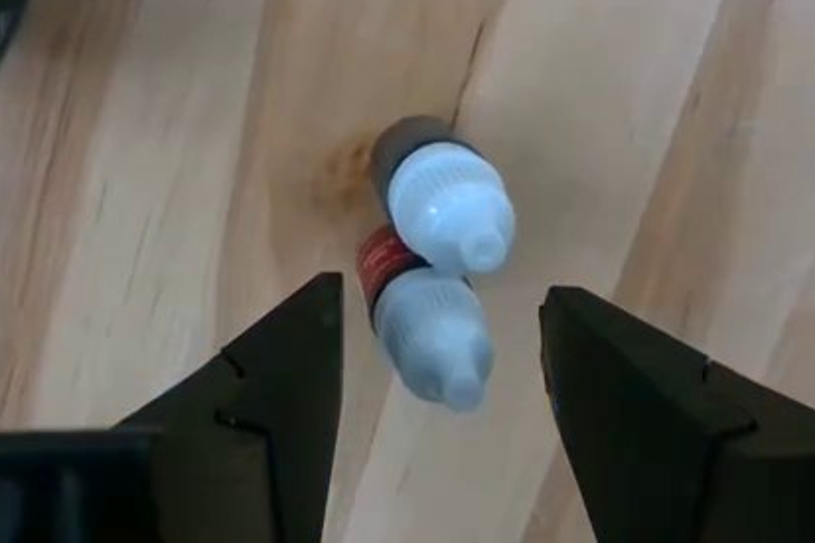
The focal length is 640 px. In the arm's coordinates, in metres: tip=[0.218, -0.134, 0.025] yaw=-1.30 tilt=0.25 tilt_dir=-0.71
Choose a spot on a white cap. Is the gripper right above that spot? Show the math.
White cap: pixel (450, 208)
Where the gripper would land: (451, 305)
Error right in the picture ≈ -0.005 m
Error up in the picture ≈ 0.021 m
Picture right, in the arm's axes = (cos(yaw), sin(yaw)) = (cos(-1.30), sin(-1.30)) = (0.267, -0.964)
Picture up, in the arm's axes = (-sin(yaw), cos(yaw)) = (0.964, 0.267)
Move = error right * picture right + error up * picture up = -0.005 * (0.267, -0.964) + 0.021 * (0.964, 0.267) = (0.019, 0.010) m
Goal = tip + move = (0.218, -0.134) + (0.019, 0.010) = (0.237, -0.124) m
Distance to move = sqrt(0.019^2 + 0.010^2) = 0.021 m
Lined up (within 0.02 m)? 0.021 >= 0.02, so no
